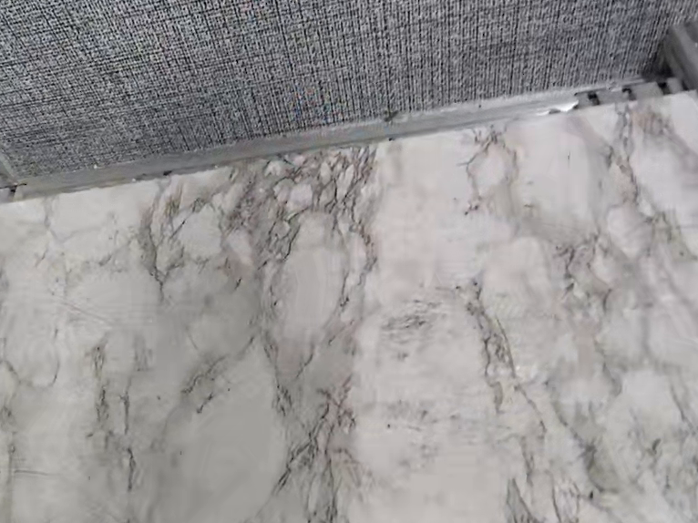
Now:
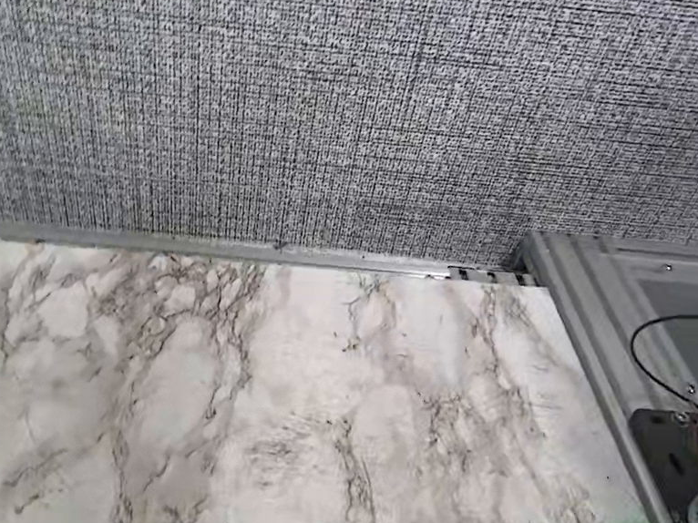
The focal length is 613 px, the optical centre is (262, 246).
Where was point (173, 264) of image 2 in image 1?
[287, 166]
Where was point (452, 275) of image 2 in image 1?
[580, 103]
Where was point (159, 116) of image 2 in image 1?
[242, 25]
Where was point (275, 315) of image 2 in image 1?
[392, 193]
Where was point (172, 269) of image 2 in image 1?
[287, 171]
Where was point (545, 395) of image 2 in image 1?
[696, 214]
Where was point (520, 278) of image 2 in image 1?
[664, 85]
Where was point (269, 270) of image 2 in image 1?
[380, 148]
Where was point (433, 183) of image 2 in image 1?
[543, 7]
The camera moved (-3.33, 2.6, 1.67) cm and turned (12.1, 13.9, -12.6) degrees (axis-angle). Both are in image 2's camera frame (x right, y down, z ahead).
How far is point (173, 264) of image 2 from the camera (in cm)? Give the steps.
Same point in image 1: (287, 166)
Lens distortion: small
Corrected for the turn = (287, 166) rotated by (-12.1, -13.9, 12.6) degrees = (140, 286)
Disparity in x = 140 - 173 = -33 px
Pixels from centre = 140 - 262 = -122 px
Depth = (focal length * move right - pixels from centre * move ahead) / disparity = (613 * (-3.33) - (-122) * 1.67) / (-33) = (-2041.29 - (-203.74)) / (-33) = -1837.55 / (-33) = 55.7 cm
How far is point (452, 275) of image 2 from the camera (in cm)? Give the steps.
Same point in image 1: (580, 103)
Lens distortion: small, but non-square pixels can throw off triangulation
Depth by eye ~ 60.2 cm
